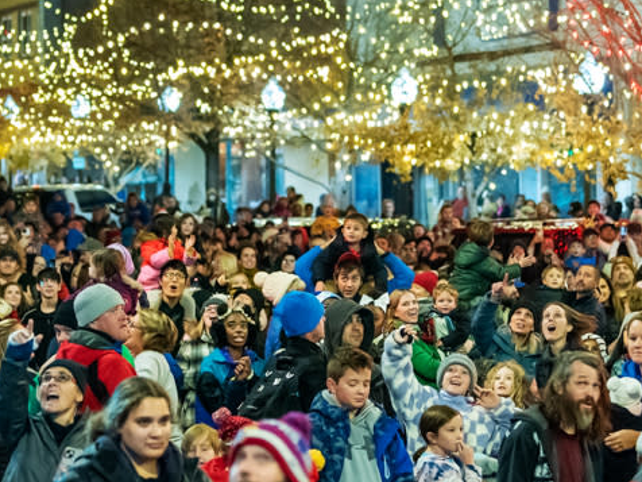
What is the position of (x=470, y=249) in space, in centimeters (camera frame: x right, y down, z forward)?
(118, 6, 1541)

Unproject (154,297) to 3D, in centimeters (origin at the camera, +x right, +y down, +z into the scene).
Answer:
(-120, 41, 1385)

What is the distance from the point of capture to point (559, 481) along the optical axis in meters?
7.81

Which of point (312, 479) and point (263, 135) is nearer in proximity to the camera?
point (312, 479)

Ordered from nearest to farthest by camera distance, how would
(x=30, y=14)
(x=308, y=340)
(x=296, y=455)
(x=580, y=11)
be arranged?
(x=296, y=455), (x=308, y=340), (x=580, y=11), (x=30, y=14)

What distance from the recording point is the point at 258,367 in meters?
12.6

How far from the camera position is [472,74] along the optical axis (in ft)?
120

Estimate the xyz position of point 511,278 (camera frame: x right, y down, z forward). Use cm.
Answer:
(151, 30, 1539)

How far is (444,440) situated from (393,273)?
596 centimetres

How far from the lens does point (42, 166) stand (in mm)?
51984

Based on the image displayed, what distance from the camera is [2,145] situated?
47476 millimetres

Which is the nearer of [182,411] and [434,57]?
[182,411]

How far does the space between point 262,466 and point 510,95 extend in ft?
98.4

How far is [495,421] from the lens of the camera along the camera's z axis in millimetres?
9908

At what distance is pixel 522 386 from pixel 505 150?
23406mm

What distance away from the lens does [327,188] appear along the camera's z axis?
142 feet

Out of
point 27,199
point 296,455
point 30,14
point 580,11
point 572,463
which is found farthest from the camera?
point 30,14

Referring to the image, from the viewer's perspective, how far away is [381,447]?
8.74 m

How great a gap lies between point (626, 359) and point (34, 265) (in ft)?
25.6

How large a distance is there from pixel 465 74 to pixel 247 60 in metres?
4.78

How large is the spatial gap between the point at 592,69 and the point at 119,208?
1043cm

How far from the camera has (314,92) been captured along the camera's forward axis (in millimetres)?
39515

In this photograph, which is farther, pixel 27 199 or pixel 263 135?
pixel 263 135
